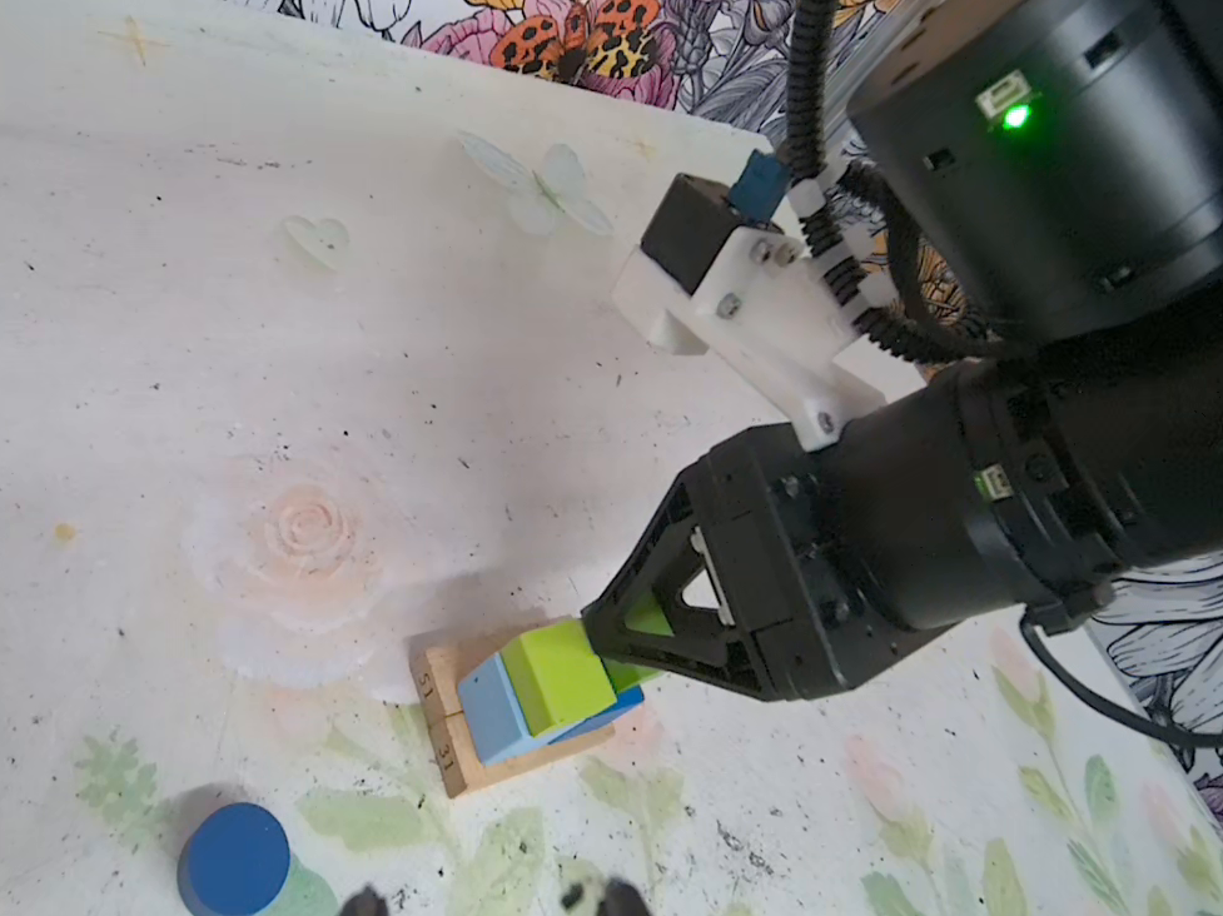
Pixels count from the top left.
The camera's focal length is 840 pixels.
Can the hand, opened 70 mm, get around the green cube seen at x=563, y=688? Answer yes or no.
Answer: yes
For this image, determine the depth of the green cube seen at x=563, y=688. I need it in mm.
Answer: 282
